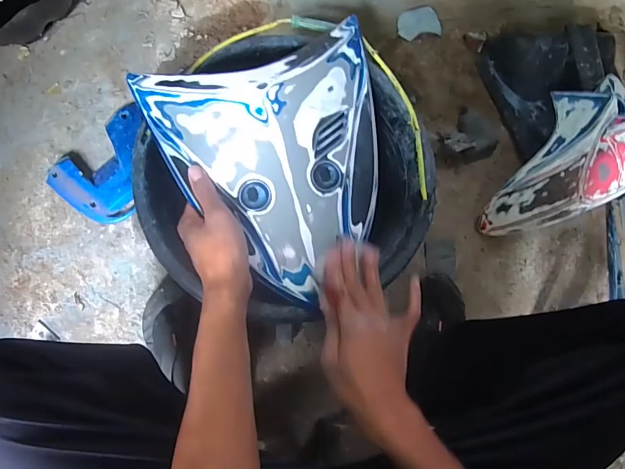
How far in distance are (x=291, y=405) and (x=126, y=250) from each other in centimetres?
38.6

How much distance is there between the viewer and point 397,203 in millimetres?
514

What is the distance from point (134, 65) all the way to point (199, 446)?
68.4 cm

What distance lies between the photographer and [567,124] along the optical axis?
0.623 meters

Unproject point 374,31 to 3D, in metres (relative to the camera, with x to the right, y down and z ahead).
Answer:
(0.121, -0.385, 0.738)

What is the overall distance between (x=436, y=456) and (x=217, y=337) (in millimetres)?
221

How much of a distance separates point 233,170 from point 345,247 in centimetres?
13.5

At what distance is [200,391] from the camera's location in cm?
33.9

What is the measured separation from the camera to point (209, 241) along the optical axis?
1.293 feet

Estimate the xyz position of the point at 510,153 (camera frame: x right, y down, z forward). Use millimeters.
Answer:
(377, -165, 753)

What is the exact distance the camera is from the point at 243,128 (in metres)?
0.412

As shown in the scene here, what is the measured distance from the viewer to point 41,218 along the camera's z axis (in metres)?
0.669

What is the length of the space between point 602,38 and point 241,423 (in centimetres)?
95.8

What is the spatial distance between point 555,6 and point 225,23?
71.0 centimetres

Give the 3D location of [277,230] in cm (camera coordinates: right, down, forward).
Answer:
(-3.4, -0.4, 42.2)

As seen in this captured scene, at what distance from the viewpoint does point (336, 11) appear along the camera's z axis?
68.3cm

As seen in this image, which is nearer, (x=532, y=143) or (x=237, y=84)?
(x=237, y=84)

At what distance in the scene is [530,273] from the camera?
741 mm

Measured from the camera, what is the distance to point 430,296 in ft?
2.426
